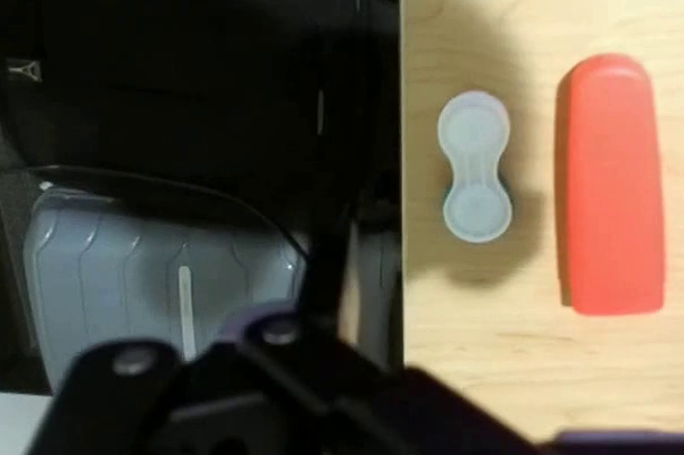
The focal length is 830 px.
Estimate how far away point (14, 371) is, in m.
1.34
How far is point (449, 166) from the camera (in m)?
0.37
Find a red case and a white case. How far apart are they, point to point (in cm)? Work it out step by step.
Red case: pixel (616, 188), depth ≈ 34.4 cm
White case: pixel (474, 167), depth ≈ 35.2 cm
Difference in the image plane ≈ 5.9 cm
Depth difference = 35.2 − 34.4 = 0.8 cm
Straight-line distance = √(difference in the image plane² + depth difference²) = √(5.9² + 0.8²) = 6.0 cm
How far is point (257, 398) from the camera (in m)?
0.11
